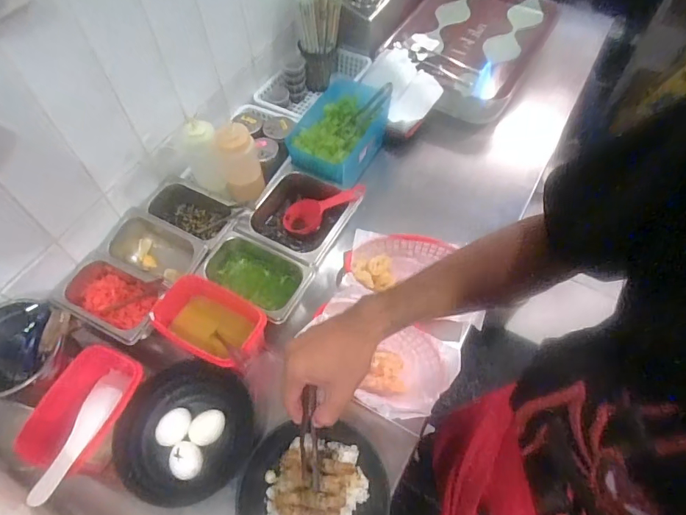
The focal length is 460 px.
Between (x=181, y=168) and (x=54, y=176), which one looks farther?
(x=181, y=168)

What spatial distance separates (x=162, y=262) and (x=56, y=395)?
0.914ft

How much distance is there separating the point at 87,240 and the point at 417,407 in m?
0.589

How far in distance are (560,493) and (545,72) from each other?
1074mm

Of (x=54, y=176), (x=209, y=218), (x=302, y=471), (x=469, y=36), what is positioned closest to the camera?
(x=302, y=471)

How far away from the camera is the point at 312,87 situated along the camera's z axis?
1059mm

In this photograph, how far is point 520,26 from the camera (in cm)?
115.2

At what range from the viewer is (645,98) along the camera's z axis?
1898 millimetres

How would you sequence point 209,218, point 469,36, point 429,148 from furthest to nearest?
point 469,36, point 429,148, point 209,218

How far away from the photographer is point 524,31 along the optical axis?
1.146 metres

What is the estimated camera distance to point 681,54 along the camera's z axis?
5.862ft

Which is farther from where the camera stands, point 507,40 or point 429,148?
point 507,40

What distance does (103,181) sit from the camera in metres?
0.738

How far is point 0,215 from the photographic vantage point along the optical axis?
61.7cm

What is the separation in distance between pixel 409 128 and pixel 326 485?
2.241ft

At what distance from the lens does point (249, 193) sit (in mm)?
868

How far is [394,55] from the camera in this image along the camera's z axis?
3.160 ft

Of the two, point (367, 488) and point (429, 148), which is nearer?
point (367, 488)

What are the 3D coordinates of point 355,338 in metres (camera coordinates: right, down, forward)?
(0.013, 0.083, 0.469)

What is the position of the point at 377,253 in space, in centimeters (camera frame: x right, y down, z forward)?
(6.0, -0.7, 80.1)

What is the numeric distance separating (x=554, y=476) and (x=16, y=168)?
709mm

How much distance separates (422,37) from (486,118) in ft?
0.862

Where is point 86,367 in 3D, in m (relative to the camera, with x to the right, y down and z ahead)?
(-0.355, 0.152, 0.638)
